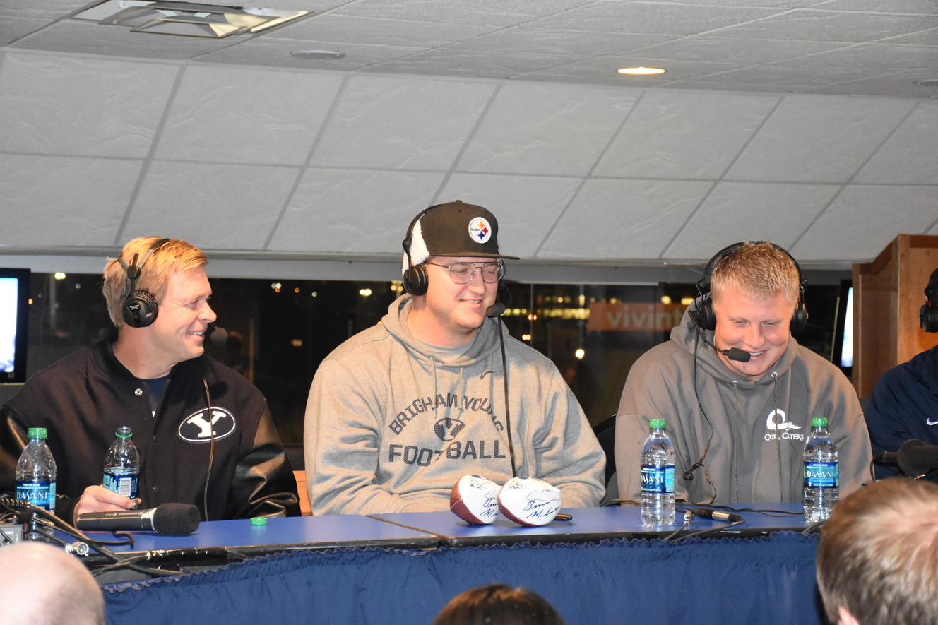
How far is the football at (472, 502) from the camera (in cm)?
392.5
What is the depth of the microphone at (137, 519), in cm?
369.0
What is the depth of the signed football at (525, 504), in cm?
388.0
